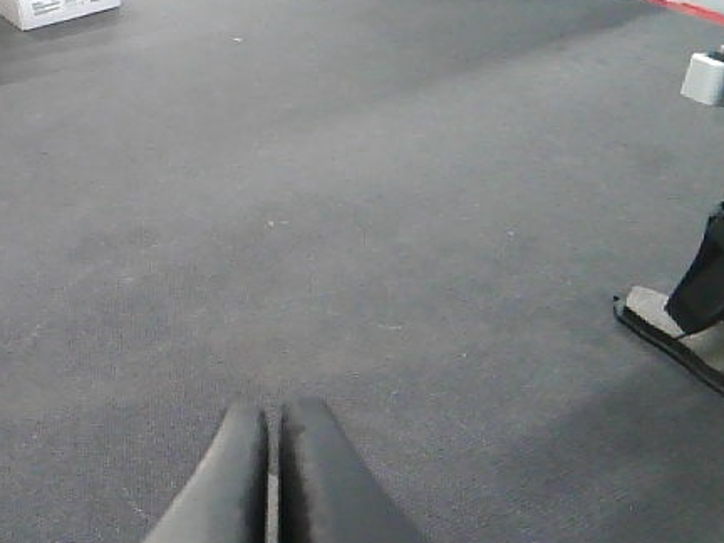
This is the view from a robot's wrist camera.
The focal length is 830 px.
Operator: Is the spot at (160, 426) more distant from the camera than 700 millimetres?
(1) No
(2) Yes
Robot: 1
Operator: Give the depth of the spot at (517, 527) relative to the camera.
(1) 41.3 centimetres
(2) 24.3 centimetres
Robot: 1
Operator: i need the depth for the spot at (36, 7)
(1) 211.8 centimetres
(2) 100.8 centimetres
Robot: 2
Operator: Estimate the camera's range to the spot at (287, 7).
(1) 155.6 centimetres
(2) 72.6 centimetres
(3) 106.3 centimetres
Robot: 3
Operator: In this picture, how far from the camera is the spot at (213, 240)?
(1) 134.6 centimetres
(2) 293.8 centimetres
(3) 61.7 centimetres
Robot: 3
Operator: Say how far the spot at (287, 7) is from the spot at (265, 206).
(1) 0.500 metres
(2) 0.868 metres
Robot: 1
